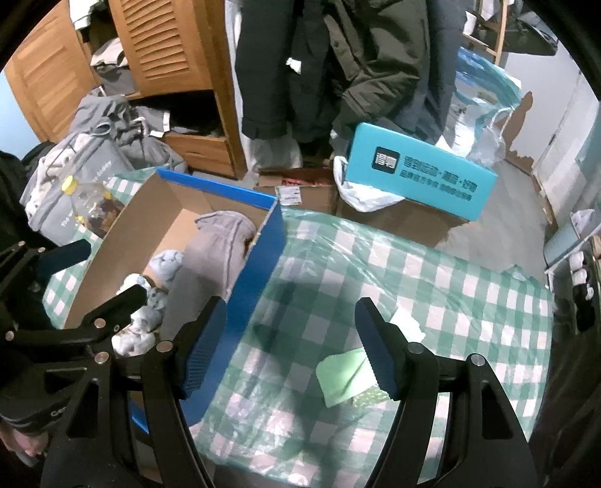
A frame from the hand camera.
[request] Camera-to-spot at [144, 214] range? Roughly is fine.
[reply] About 33 centimeters.
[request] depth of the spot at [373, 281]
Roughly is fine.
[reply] About 33 centimeters.
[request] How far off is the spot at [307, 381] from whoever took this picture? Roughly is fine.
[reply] About 26 centimeters.
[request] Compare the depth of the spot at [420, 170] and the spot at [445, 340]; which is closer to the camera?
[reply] The spot at [445, 340].
